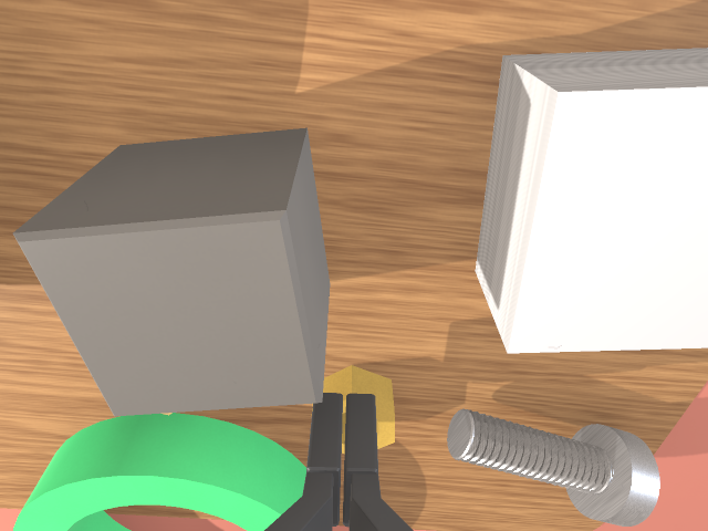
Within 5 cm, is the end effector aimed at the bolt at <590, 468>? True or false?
false
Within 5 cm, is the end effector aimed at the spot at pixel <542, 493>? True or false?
false
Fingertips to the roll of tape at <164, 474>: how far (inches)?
approx. 2.4 in
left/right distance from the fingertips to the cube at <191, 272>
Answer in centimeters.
left 2.4 cm
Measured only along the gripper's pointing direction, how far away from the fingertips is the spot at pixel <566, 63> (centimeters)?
approx. 1.0 cm
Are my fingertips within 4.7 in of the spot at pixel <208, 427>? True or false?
true
